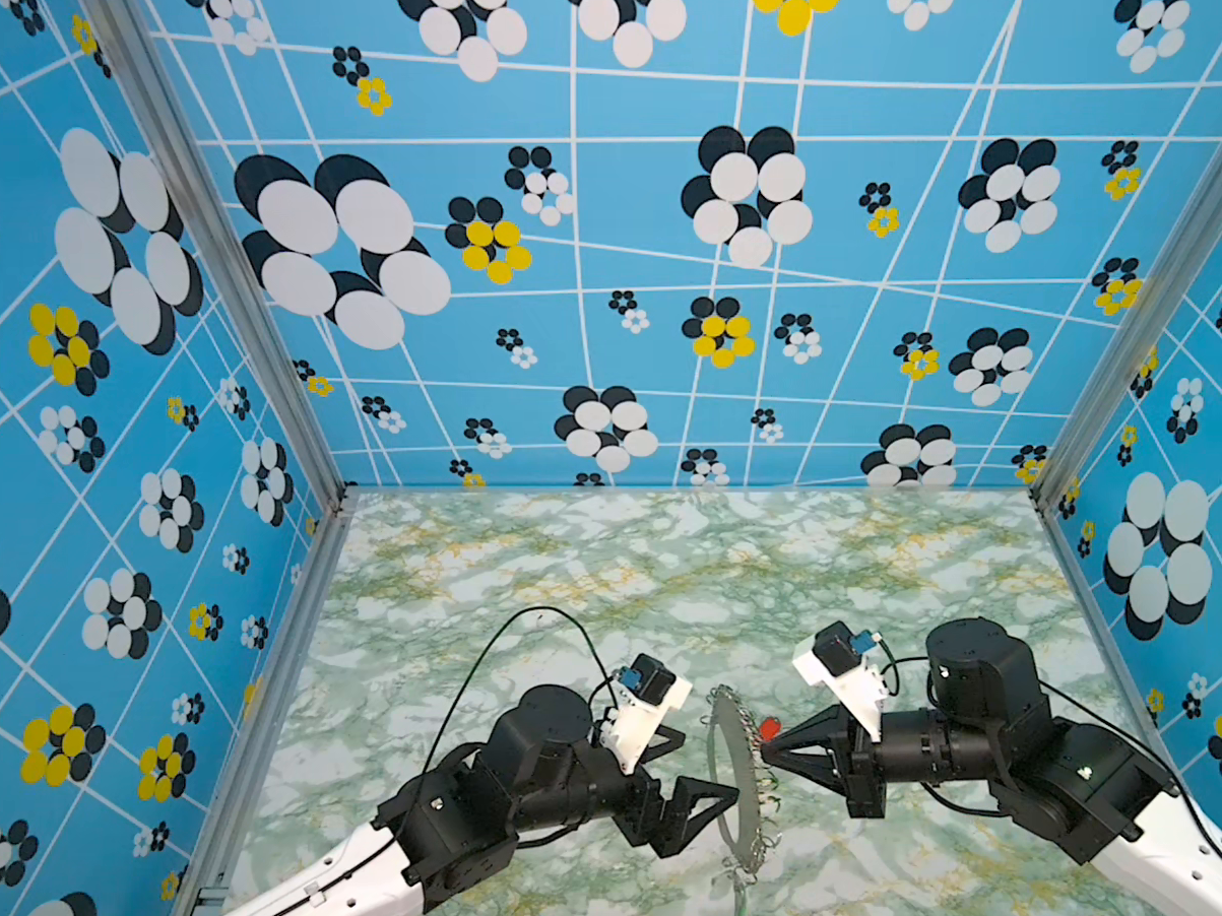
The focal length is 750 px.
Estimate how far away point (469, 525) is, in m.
1.183
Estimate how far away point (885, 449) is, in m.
1.205
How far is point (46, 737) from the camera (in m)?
0.689
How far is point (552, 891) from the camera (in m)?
0.837
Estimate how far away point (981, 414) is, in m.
1.142
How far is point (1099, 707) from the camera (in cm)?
97.7
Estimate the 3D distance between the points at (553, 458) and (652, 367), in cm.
23.8
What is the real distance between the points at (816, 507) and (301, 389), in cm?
80.8
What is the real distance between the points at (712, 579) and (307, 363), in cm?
66.8
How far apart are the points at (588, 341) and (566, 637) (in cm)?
42.0
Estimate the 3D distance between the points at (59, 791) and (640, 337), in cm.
83.6
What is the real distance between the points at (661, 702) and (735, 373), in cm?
62.5
